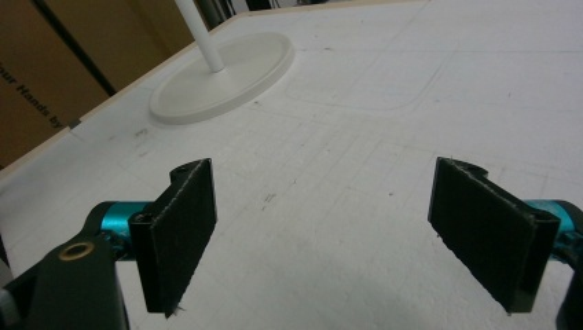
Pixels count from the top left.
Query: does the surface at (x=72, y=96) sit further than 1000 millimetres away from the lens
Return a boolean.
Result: true
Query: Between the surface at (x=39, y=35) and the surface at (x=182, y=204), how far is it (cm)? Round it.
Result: approx. 187 centimetres
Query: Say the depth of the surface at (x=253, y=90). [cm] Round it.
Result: approx. 33 centimetres
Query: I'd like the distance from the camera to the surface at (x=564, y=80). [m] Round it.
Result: approx. 0.20 metres
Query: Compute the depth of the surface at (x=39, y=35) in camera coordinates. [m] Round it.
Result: approx. 1.40 metres
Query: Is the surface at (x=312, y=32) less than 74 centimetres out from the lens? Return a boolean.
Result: true
